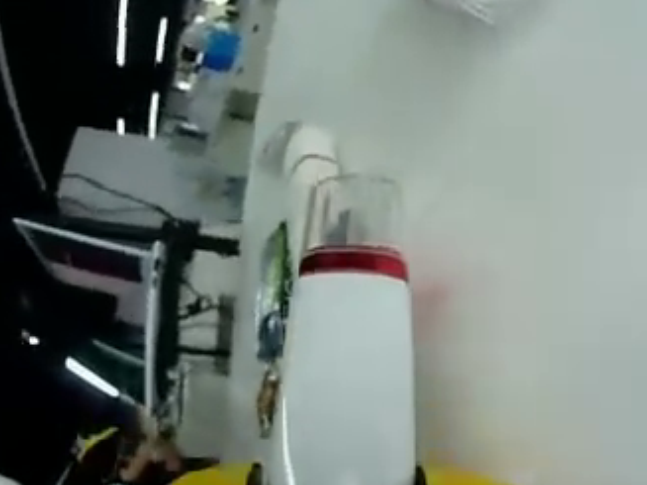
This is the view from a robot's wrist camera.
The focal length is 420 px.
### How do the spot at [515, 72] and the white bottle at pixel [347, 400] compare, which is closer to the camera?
The white bottle at pixel [347, 400]

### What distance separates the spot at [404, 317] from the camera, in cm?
Roughly 11.7 cm

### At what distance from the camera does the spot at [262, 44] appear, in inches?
Roughly 98.0 in

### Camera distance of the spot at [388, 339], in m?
Roughly 0.109 m

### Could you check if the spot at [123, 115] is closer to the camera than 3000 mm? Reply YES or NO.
NO

